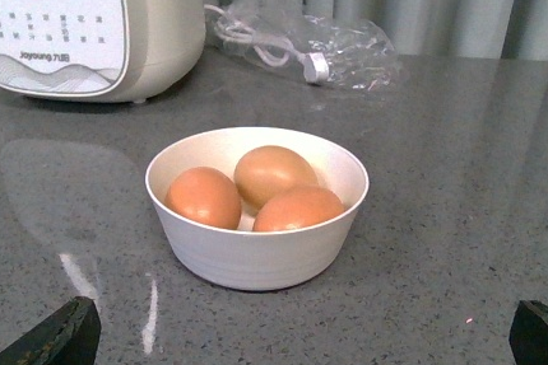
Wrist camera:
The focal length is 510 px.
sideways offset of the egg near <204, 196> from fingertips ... 0.035 m to the left
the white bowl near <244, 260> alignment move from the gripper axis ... 0.013 m to the left, 0.074 m down
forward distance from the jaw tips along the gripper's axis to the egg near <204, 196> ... 0.156 m
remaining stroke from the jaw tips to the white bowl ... 0.116 m
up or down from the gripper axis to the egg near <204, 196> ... down
